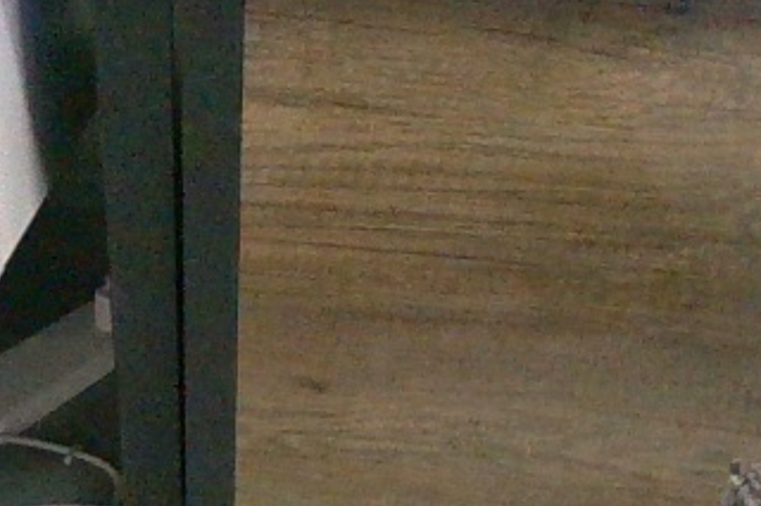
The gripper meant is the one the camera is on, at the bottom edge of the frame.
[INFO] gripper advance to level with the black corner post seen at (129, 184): 362 mm
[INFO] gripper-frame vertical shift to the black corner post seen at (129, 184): down 124 mm
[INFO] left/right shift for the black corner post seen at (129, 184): left 72 mm
